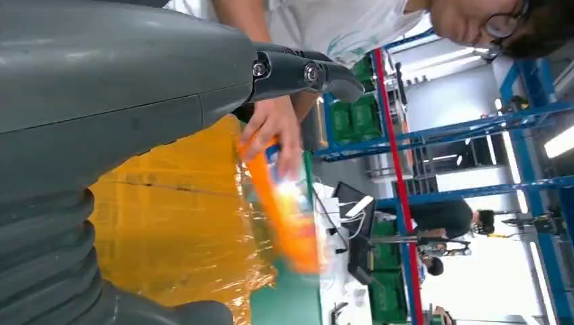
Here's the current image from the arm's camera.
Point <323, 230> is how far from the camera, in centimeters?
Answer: I'd estimate 76.3 centimeters.
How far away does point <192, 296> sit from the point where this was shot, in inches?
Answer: Close to 14.2 inches.
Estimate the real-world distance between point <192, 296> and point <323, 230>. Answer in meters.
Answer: Just about 0.452 meters.
